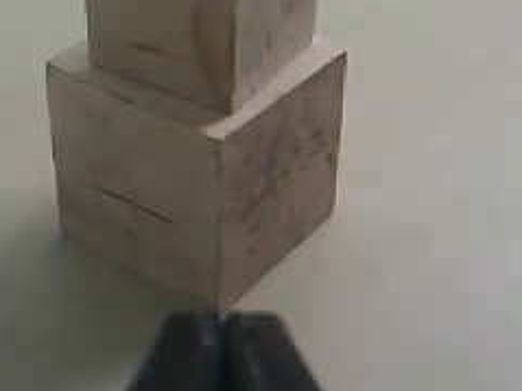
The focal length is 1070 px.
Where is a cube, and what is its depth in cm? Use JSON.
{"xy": [197, 197], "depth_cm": 36.2}
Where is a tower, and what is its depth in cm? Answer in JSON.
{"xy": [197, 103], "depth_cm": 36.5}
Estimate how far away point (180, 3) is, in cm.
35.0
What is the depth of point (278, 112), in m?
0.369
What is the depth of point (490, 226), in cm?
42.7
